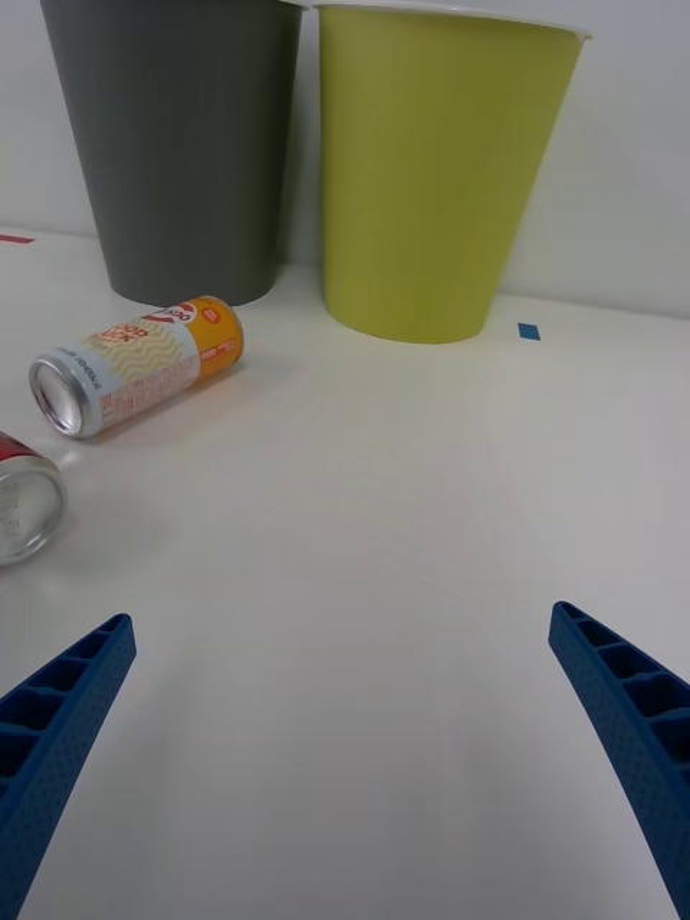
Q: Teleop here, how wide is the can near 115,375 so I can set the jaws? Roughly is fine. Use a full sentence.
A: The real width of the can near 115,375 is roughly 5 cm.
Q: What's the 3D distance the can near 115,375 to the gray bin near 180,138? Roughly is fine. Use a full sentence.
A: Taking depth into account, the can near 115,375 and the gray bin near 180,138 are 22 cm apart.
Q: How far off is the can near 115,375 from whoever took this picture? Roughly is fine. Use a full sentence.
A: The distance from the camera to the can near 115,375 is 32 cm.
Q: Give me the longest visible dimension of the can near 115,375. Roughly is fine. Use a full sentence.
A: The real-world length of the can near 115,375 comes to approximately 14 cm.
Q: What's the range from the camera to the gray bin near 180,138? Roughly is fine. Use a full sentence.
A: The gray bin near 180,138 is at a depth of 42 cm.
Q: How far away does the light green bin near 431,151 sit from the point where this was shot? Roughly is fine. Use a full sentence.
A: Looking through the camera, the light green bin near 431,151 is about 40 cm away.
